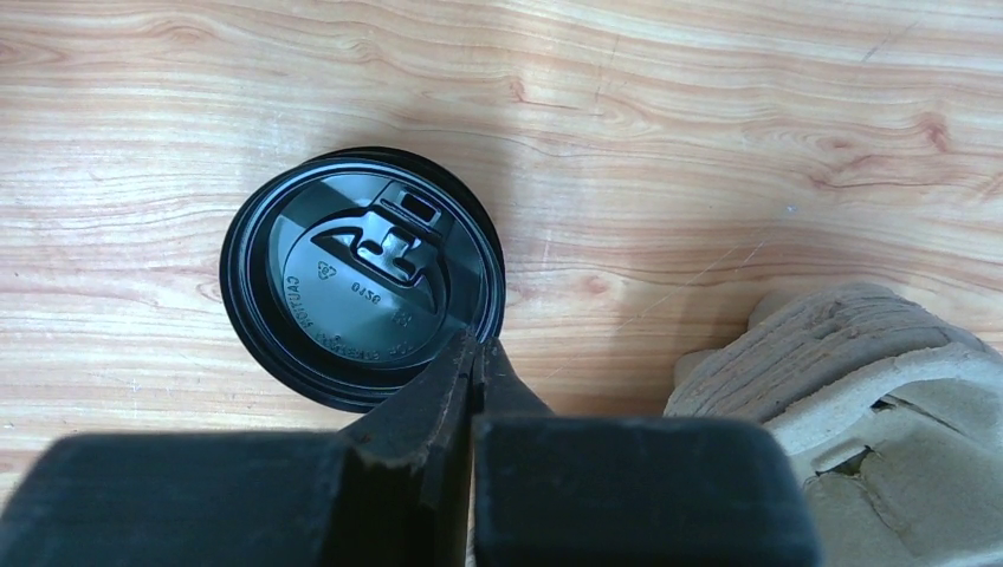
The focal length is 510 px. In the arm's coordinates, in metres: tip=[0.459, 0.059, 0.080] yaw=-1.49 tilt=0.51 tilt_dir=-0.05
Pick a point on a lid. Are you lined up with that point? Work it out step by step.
Lid: at (363, 272)
Spot straight below the gripper: (474, 303)
Offset right in the image ≈ -0.037 m
Offset up in the image ≈ 0.012 m
Image right, in the arm's axes = (cos(yaw), sin(yaw)) = (cos(-1.49), sin(-1.49)) = (0.081, -0.997)
Image up, in the arm's axes = (-sin(yaw), cos(yaw)) = (0.997, 0.081)
Move = offset right · image right + offset up · image up = -0.037 · (0.081, -0.997) + 0.012 · (0.997, 0.081) = (0.009, 0.038) m
Target = tip + move = (0.459, 0.059) + (0.009, 0.038) = (0.468, 0.097) m
Distance to move = √(0.009² + 0.038²) = 0.039 m
Lined up (within 0.02 m)? 0.039 ≥ 0.02, so no
